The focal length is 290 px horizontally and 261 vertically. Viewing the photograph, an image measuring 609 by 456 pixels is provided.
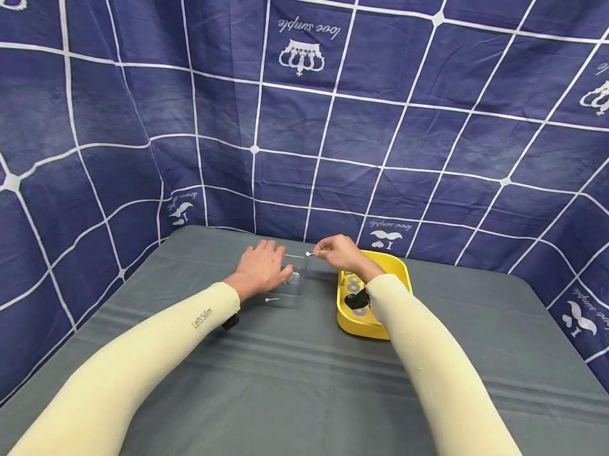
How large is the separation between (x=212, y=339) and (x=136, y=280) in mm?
231

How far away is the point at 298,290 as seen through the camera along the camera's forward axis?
671 mm

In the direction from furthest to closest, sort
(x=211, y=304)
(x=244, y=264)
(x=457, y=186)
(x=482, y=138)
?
(x=457, y=186), (x=482, y=138), (x=244, y=264), (x=211, y=304)

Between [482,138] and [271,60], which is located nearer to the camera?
[271,60]

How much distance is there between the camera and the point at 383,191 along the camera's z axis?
0.72 m

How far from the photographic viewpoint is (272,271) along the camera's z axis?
56.1 cm

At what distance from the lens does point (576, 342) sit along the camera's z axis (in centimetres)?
60.1

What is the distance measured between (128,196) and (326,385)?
55.3 centimetres

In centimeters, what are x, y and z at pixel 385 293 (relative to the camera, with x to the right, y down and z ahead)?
(12.5, 11.3, 44.4)

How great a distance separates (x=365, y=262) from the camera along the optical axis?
0.54 metres

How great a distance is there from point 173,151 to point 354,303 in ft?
1.86

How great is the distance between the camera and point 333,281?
0.69 m

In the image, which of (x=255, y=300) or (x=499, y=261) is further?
(x=499, y=261)

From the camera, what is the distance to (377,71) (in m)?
0.56

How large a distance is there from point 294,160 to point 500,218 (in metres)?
0.55

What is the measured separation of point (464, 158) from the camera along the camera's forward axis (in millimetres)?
667

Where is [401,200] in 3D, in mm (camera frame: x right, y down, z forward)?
(250, -79, 737)

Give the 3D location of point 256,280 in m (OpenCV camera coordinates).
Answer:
(-0.086, 0.105, 0.531)

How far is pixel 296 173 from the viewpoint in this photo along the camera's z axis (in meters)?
0.72

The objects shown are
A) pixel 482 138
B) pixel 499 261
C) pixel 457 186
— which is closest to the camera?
pixel 482 138

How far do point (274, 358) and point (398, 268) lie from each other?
1.158ft

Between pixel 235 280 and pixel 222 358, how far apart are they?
0.16 m

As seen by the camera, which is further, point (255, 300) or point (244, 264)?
point (255, 300)
